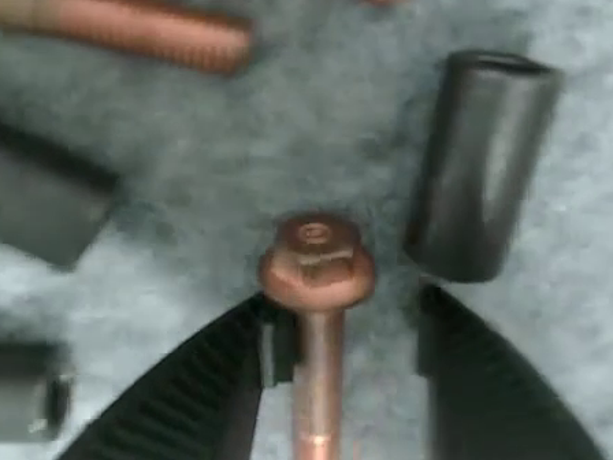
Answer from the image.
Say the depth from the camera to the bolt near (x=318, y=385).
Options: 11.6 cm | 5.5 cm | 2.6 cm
11.6 cm
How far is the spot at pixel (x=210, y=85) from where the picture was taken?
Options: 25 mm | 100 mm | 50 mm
100 mm
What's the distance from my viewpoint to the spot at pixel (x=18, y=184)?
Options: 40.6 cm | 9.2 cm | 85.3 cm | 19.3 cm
9.2 cm
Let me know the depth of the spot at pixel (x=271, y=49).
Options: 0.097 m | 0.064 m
0.097 m
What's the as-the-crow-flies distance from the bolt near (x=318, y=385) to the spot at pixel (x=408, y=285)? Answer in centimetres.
2.5 cm
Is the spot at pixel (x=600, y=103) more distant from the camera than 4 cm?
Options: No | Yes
Yes
